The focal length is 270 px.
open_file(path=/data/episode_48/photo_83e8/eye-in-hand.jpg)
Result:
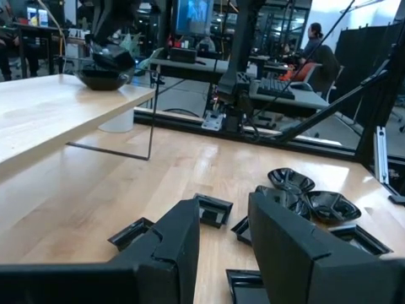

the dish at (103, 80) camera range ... 15.9 inches
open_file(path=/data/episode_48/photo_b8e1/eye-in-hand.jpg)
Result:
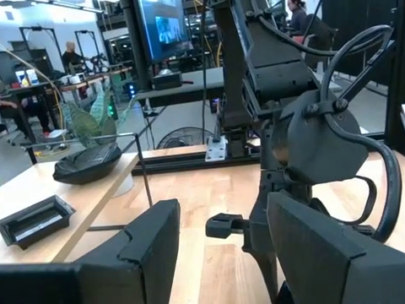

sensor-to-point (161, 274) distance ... 3.0 inches
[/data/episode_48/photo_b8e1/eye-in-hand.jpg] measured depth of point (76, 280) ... 1.4 inches
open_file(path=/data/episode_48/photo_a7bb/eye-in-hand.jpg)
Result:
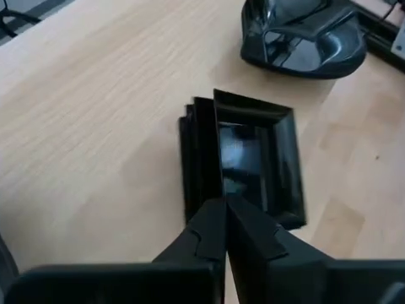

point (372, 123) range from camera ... 14.5 inches
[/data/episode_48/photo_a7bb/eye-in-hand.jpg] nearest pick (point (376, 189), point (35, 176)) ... point (35, 176)
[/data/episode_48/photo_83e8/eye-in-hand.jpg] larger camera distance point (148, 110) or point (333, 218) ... point (148, 110)
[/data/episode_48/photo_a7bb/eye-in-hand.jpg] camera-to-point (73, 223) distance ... 10.4 inches
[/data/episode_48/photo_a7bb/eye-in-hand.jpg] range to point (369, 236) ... 11.9 inches
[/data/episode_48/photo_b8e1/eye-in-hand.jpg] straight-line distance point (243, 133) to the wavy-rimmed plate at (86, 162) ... 15.6 inches
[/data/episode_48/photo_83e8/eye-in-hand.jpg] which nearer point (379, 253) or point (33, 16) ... point (379, 253)
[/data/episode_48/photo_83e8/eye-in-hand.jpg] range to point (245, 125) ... 31.6 inches
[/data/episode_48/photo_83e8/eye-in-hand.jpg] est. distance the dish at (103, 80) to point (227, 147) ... 15.2 inches
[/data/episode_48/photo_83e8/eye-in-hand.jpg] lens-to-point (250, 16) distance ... 25.6 inches
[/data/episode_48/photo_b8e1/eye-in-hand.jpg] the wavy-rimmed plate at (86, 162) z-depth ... 14.0 inches
